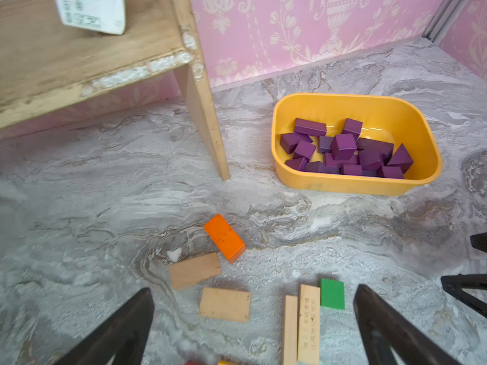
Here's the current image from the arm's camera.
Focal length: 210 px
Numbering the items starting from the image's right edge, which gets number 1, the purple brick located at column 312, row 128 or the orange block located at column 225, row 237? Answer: The purple brick.
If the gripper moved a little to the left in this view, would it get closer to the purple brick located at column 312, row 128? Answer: No.
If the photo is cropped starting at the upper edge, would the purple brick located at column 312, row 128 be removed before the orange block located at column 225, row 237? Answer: Yes.
